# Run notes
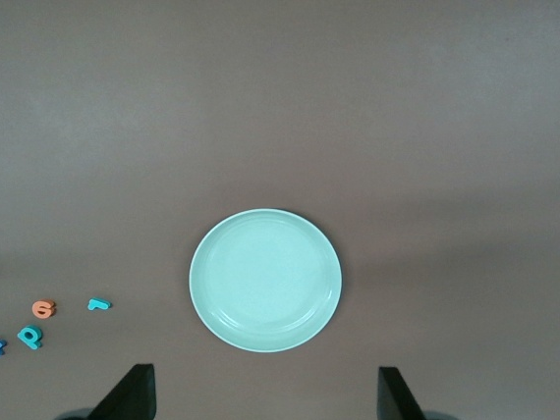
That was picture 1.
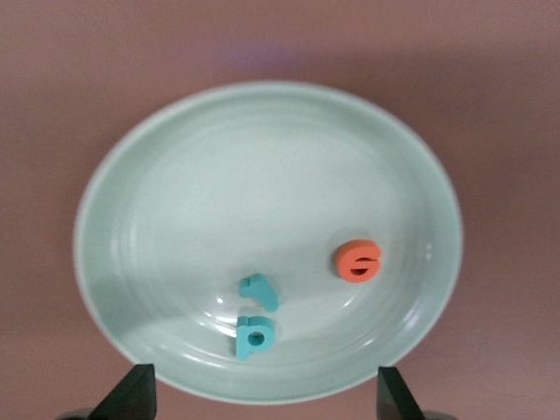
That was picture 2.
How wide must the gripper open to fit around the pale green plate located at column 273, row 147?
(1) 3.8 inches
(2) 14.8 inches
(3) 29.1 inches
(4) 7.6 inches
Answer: (4) 7.6 inches
